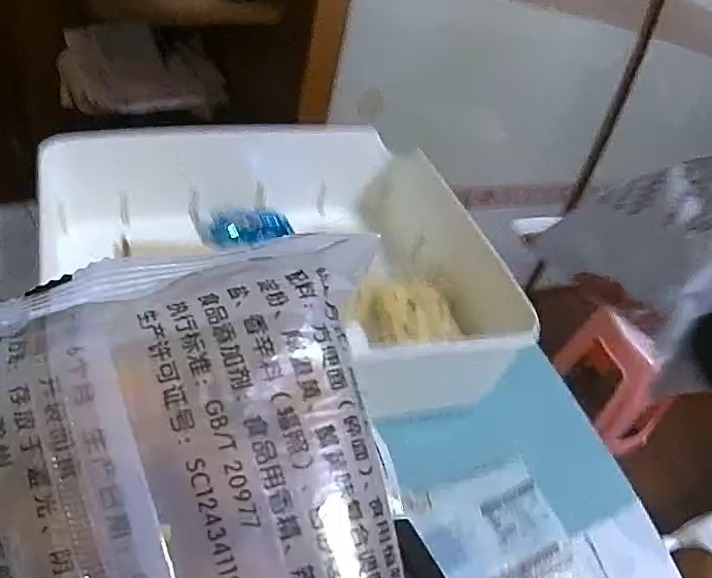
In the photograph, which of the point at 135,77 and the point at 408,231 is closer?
the point at 408,231

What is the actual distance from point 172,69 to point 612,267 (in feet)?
3.807

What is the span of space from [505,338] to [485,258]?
0.293 ft

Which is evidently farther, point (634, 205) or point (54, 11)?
point (54, 11)

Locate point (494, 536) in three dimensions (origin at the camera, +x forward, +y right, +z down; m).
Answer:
(0.358, 0.090, 0.143)

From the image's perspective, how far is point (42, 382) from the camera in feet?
0.264

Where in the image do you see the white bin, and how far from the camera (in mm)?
(486, 299), 467 mm

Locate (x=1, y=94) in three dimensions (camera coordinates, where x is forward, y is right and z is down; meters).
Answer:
(1.283, -0.800, -0.490)

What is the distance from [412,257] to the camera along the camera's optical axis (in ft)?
1.826

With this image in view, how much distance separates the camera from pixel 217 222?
513 mm

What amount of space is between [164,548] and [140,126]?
1172 millimetres

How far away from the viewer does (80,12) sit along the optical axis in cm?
122.9

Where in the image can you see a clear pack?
(157, 495)

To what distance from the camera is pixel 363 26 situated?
92.1cm

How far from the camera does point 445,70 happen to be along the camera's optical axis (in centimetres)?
105.8

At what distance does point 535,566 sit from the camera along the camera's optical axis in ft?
1.117

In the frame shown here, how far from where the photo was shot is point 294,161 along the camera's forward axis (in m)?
0.540

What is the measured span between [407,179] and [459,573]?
338mm

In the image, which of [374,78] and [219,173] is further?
[374,78]
